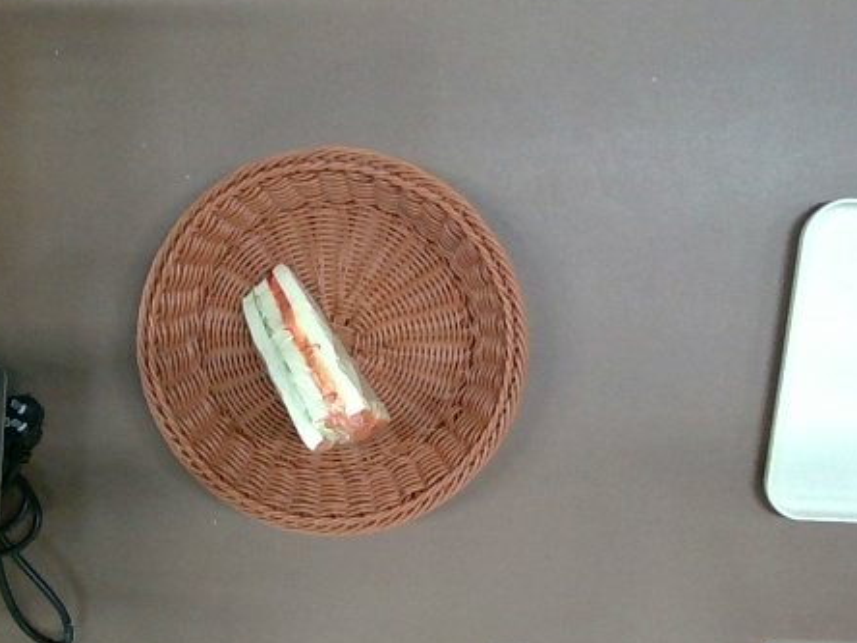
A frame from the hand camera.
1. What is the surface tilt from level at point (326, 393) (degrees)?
44
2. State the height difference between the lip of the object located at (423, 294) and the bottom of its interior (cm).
4
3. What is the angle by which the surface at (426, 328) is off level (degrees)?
1
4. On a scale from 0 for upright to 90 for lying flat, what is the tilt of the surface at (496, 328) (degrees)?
34
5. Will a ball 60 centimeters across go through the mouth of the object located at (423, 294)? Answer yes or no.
no
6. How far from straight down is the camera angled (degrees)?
7
